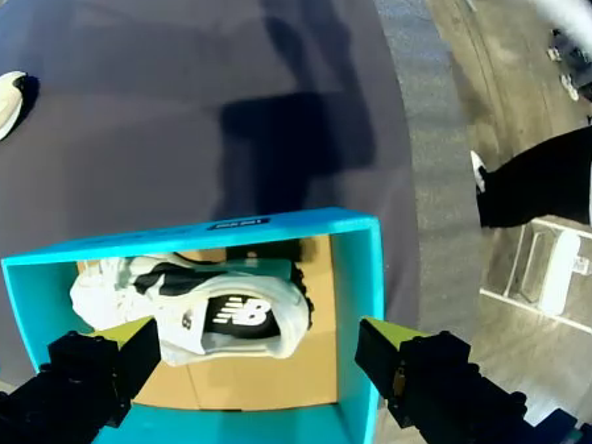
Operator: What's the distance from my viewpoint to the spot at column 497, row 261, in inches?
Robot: 48.1 inches
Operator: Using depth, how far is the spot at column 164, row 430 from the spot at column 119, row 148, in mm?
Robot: 408 millimetres
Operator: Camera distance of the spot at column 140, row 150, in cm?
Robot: 30.4 centimetres
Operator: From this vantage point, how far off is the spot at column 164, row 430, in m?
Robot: 0.289 metres
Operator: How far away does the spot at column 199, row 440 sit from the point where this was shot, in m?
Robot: 0.279 metres
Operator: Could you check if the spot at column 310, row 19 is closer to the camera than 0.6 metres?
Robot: yep
